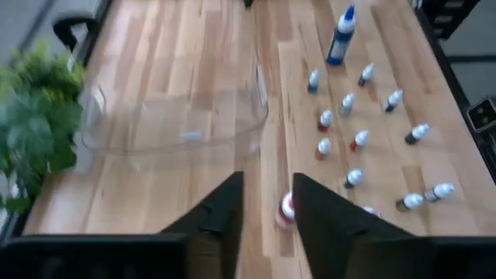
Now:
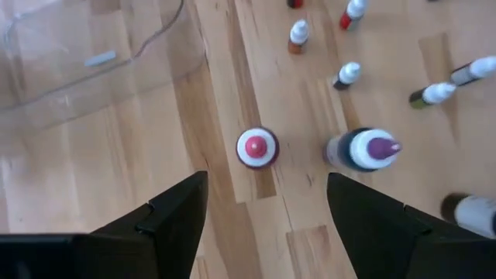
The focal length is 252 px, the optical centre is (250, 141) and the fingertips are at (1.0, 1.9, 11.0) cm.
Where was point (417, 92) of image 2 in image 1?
[400, 199]
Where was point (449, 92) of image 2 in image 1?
[420, 201]
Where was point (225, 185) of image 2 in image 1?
[257, 241]
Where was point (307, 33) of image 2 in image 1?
[329, 148]
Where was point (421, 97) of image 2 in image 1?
[403, 202]
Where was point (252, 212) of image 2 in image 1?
[274, 266]
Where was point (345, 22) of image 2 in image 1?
[353, 147]
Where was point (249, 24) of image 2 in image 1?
[291, 135]
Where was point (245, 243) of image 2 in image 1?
out of view
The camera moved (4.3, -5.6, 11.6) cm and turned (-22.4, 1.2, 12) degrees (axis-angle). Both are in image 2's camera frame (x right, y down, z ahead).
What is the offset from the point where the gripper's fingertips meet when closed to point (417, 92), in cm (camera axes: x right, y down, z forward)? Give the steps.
In image 1: (400, 199)
Lens distortion: small
Corrected for the turn = (400, 199) rotated by (22.4, -1.2, -12) degrees = (393, 68)
Parallax in x = 393 - 417 = -24 px
Pixels from centre = 393 - 250 = 143 px
Depth = (focal length · move right - pixels from centre · move ahead) / parallax = (252 · 4.3 - 143 · 11.6) / (-24) = (1083.6 - 1658.8) / (-24) = -575.2 / (-24) = 24.0 cm
Right of the camera ≈ 16.2 cm
Down from the camera ≈ -4.8 cm
Offset = (right, down, depth) - fingertips = (16.2, -4.8, 24.0) - (1.0, 1.9, 11.0) = (15.2, -6.7, 13.0) cm
Between the fingers? no
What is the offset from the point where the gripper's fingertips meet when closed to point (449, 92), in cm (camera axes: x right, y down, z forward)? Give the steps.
In image 1: (420, 201)
Lens distortion: small
Corrected for the turn = (420, 201) rotated by (22.4, -1.2, -12) degrees = (413, 65)
Parallax in x = 413 - 449 = -36 px
Pixels from centre = 413 - 250 = 163 px
Depth = (focal length · move right - pixels from centre · move ahead) / parallax = (252 · 4.3 - 163 · 11.6) / (-36) = (1083.6 - 1890.8) / (-36) = -807.2 / (-36) = 22.4 cm
Right of the camera ≈ 18.0 cm
Down from the camera ≈ -4.5 cm
Offset = (right, down, depth) - fingertips = (18.0, -4.5, 22.4) - (1.0, 1.9, 11.0) = (17.0, -6.4, 11.4) cm
Between the fingers? no
